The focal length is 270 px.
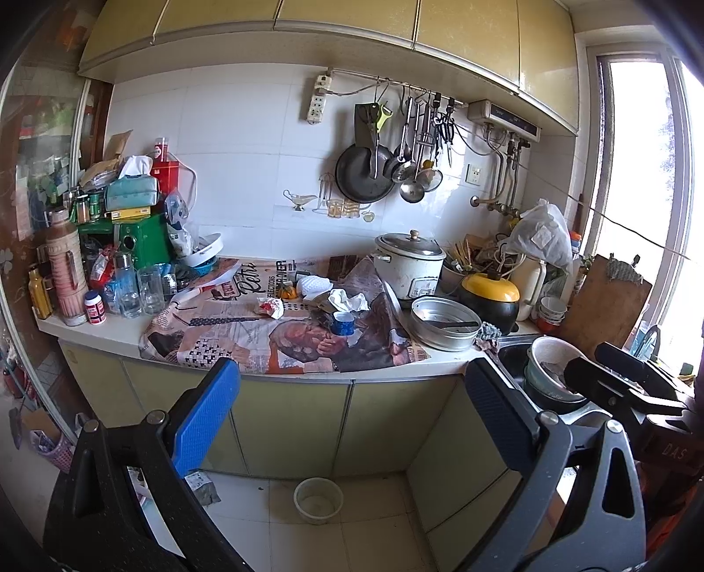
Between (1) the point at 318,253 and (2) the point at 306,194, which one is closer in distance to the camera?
(2) the point at 306,194

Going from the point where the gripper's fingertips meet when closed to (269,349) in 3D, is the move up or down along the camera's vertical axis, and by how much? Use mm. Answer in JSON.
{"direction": "down", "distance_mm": 120}

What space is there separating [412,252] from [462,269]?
309 mm

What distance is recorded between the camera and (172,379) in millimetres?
559

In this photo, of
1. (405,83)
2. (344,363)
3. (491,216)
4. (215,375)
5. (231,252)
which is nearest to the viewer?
(215,375)

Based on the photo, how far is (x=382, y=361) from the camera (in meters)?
0.63

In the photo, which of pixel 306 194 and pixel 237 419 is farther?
pixel 306 194

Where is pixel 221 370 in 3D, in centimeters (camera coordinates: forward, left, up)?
(9.8, 5.4, -3.6)

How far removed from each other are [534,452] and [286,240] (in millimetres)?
1035

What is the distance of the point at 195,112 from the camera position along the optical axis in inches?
29.08

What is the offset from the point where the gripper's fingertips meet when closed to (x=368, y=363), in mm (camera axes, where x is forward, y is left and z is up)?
(486, -38, -152)

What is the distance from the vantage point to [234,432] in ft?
2.25

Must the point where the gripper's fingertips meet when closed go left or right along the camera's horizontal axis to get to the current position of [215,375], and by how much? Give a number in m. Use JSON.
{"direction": "left", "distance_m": 0.055}

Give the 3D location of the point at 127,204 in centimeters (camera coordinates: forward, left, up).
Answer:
(62.5, 73.4, 25.8)

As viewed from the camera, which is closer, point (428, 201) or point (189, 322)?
point (189, 322)

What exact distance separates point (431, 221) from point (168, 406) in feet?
3.86

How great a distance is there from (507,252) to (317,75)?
0.97m

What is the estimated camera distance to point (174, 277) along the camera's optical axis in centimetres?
69.3

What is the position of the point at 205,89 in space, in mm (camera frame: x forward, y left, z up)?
(705, 553, 727)

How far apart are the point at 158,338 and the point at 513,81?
1.27 meters

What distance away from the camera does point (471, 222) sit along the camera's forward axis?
44.04 inches

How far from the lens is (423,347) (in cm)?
70.4

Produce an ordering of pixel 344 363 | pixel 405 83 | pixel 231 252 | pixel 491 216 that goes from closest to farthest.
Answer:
1. pixel 344 363
2. pixel 405 83
3. pixel 231 252
4. pixel 491 216

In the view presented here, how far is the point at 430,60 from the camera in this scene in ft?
1.88

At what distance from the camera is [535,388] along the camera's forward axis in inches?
23.49

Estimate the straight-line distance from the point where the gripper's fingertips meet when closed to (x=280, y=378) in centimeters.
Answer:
54.3

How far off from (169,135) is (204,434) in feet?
3.69
